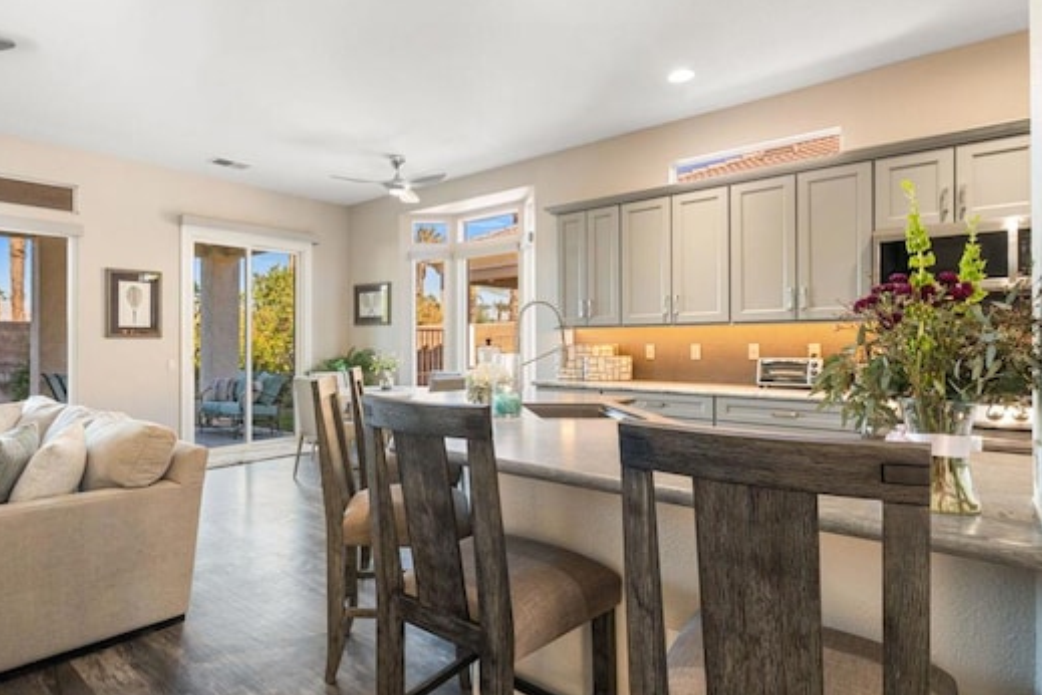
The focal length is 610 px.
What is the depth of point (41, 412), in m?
3.69
